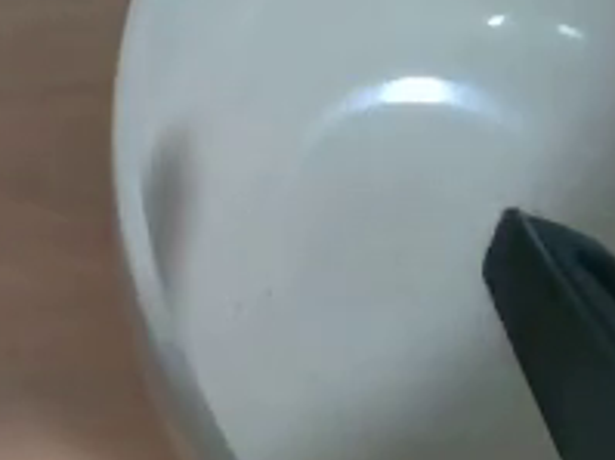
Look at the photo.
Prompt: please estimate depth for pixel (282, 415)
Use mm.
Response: 167 mm

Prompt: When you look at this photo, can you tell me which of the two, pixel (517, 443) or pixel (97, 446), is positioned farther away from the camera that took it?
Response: pixel (517, 443)

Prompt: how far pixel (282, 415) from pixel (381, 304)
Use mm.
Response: 28 mm

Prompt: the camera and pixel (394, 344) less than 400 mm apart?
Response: yes

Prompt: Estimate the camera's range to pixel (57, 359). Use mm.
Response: 159 mm

